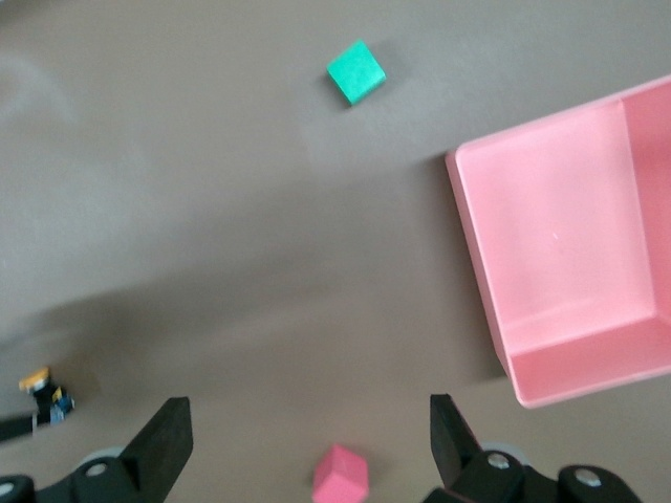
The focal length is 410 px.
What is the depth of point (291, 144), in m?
0.52
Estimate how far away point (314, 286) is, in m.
0.56
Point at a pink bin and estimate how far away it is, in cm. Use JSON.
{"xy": [562, 194], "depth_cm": 51.6}
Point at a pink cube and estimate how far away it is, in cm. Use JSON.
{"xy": [341, 472], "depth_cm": 57.8}
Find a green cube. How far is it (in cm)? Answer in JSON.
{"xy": [354, 70], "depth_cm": 45.6}
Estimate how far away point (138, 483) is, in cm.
11.1
